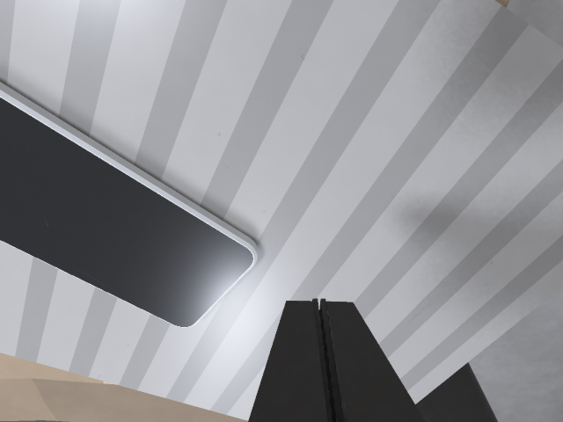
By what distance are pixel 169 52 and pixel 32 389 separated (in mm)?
267

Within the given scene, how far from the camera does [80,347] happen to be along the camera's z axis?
23.5cm

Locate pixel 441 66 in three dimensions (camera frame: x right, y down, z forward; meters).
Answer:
(0.064, -0.058, 0.143)

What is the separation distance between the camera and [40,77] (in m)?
0.146

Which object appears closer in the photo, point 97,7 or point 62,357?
point 97,7

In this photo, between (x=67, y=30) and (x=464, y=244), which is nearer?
(x=67, y=30)

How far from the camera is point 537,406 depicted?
1565mm

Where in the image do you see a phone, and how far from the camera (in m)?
(111, 219), 0.172 m

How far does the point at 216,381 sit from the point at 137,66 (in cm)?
21.0

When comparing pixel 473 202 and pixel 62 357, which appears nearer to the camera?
pixel 473 202

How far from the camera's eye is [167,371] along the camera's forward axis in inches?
9.74

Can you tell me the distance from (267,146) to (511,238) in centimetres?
13.6

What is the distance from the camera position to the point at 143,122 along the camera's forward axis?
15.5cm

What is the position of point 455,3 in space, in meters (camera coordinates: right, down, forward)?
(0.064, -0.076, 0.131)

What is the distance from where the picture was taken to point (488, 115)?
0.502 feet

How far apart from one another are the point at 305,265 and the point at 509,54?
0.132 metres

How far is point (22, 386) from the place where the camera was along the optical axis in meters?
0.259

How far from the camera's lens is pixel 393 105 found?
0.495 ft
